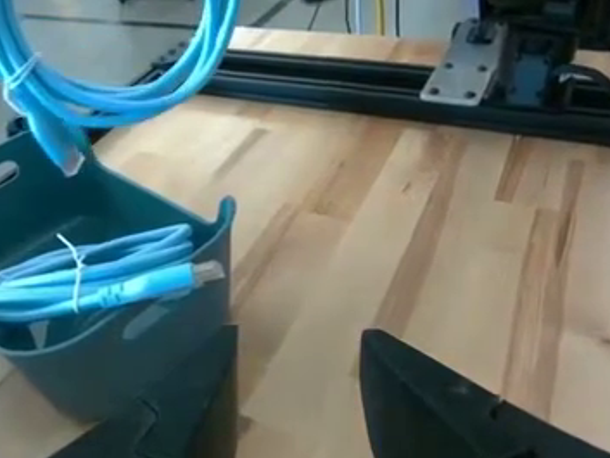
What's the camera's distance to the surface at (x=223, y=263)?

29.3 cm

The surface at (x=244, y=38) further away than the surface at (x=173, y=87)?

yes

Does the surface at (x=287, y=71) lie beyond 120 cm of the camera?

no

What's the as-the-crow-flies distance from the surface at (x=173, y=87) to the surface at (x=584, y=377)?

25.2 cm

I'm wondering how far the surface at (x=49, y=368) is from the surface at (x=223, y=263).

10.0 cm

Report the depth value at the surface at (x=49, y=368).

23.8 cm

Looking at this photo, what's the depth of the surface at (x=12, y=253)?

37.5 cm

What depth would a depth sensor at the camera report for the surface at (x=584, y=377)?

30.2 cm

